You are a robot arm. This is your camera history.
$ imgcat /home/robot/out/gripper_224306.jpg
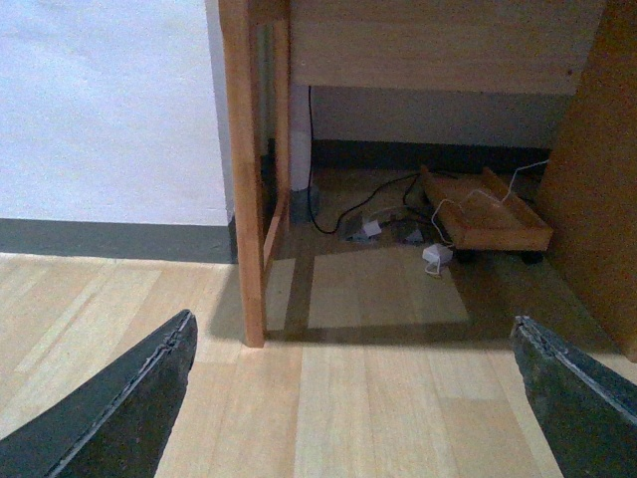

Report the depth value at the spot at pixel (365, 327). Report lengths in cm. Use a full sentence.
The estimated depth of the spot at pixel (365, 327) from the camera is 82.9 cm.

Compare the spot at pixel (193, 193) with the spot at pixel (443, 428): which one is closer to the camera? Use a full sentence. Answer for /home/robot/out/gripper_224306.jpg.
The spot at pixel (193, 193) and the spot at pixel (443, 428) differ in depth, and the closer of them is the spot at pixel (443, 428).

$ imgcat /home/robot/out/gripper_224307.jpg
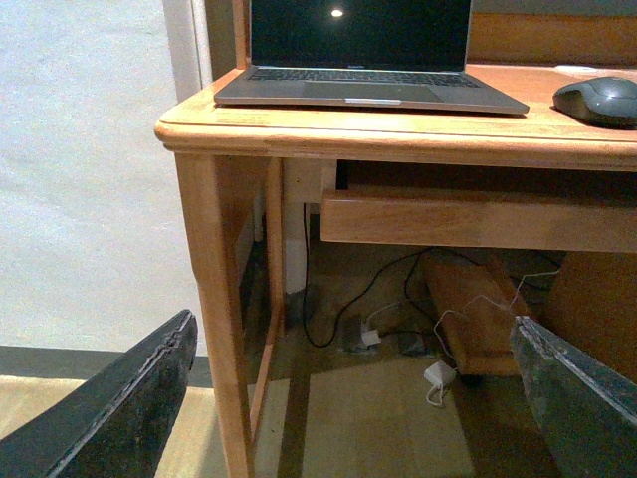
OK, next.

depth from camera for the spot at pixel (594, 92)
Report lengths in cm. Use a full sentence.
From the viewpoint of this photo, the spot at pixel (594, 92) is 36.0 cm away.

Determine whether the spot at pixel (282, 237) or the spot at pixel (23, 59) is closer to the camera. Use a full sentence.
Of the two, the spot at pixel (282, 237) and the spot at pixel (23, 59), the one nearest the camera is the spot at pixel (23, 59).

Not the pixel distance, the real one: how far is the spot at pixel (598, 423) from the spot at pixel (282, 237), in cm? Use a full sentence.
The real-world distance between the spot at pixel (598, 423) and the spot at pixel (282, 237) is approximately 89.0 cm.

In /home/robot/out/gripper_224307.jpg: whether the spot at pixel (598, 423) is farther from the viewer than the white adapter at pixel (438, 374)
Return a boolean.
False

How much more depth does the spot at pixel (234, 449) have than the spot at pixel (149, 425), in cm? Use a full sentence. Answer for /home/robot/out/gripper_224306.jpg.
The spot at pixel (234, 449) is farther from the camera than the spot at pixel (149, 425) by 51.3 cm.

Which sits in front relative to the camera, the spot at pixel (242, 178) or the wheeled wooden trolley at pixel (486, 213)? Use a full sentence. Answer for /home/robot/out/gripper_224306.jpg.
Looking at the spot at pixel (242, 178) and the wheeled wooden trolley at pixel (486, 213), the camera sits closer to the spot at pixel (242, 178).

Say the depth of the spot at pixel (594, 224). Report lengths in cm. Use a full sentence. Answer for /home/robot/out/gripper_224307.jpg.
Looking through the camera, the spot at pixel (594, 224) is about 36.7 cm away.

